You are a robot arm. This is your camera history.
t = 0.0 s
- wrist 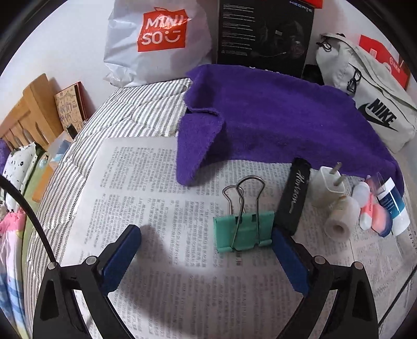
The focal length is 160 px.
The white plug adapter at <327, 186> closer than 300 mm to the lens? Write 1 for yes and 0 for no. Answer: 1
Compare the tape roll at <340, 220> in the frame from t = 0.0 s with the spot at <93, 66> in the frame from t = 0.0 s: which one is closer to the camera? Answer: The tape roll at <340, 220> in the frame from t = 0.0 s.
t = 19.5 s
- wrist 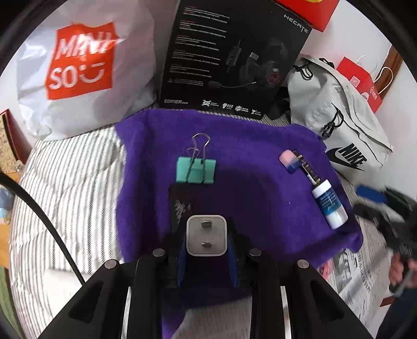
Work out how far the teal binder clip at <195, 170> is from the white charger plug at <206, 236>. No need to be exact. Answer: About 86 mm.
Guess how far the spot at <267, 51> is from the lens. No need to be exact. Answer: About 175 mm.
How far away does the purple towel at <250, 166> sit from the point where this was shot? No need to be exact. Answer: About 215 mm.
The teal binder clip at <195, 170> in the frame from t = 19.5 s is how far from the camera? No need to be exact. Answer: About 172 mm.
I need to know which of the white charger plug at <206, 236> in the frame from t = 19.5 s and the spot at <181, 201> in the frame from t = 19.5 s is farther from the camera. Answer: The spot at <181, 201> in the frame from t = 19.5 s.
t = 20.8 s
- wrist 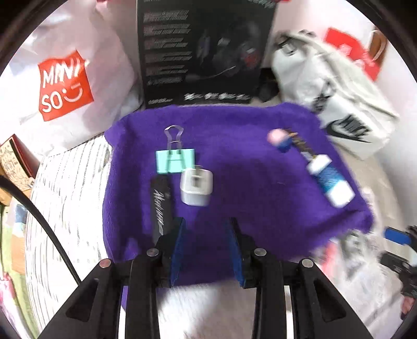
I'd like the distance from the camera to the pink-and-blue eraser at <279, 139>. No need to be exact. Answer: About 215 mm.
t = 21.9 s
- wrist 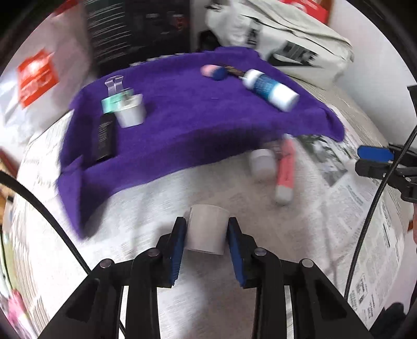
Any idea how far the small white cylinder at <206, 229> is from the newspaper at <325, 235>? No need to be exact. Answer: About 122 mm.
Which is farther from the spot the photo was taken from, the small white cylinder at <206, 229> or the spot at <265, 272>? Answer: The small white cylinder at <206, 229>.
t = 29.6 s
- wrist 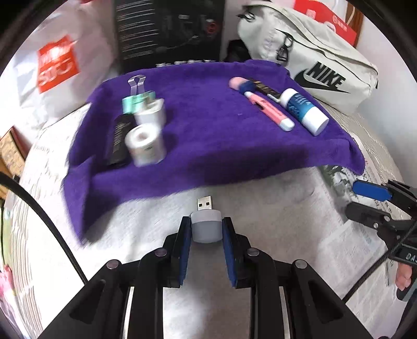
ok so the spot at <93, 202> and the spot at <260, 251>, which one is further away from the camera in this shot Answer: The spot at <93, 202>.
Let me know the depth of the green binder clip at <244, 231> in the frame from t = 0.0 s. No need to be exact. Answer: About 109 mm.
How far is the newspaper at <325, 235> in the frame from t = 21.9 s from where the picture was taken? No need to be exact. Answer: About 120 mm.
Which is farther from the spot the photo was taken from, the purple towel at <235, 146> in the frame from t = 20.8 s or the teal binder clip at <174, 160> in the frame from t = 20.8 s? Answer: The purple towel.
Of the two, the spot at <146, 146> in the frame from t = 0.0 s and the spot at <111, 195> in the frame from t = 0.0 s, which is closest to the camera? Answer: The spot at <111, 195> in the frame from t = 0.0 s.
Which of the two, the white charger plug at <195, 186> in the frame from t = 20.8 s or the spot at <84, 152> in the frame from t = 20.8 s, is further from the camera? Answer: The spot at <84, 152> in the frame from t = 20.8 s.
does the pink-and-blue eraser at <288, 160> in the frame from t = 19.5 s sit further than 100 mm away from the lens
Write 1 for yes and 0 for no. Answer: 1
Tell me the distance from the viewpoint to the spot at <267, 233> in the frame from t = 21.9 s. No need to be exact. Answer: About 123 mm.
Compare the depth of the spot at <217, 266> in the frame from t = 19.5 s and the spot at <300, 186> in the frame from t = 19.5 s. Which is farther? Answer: The spot at <300, 186> in the frame from t = 19.5 s.
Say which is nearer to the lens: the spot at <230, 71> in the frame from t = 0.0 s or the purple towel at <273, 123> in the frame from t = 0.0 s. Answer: The purple towel at <273, 123> in the frame from t = 0.0 s.
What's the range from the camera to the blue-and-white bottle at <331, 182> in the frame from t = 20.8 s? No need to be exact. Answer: About 169 mm.
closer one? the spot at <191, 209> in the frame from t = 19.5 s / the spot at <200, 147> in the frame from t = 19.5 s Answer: The spot at <191, 209> in the frame from t = 19.5 s.
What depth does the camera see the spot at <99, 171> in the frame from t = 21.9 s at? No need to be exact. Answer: About 106 mm.
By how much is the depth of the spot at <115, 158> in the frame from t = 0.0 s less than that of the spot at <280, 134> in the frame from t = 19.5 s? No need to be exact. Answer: 86 mm.
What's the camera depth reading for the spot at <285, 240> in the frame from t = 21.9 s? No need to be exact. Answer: About 120 mm.
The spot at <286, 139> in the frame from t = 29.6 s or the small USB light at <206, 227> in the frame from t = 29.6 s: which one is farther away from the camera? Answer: The spot at <286, 139> in the frame from t = 29.6 s.
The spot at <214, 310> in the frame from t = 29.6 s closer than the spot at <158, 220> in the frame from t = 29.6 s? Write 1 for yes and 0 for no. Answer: 1
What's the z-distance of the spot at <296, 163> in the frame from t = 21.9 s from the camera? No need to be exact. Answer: About 159 mm.
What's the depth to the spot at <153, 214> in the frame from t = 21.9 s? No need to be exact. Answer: About 129 mm.
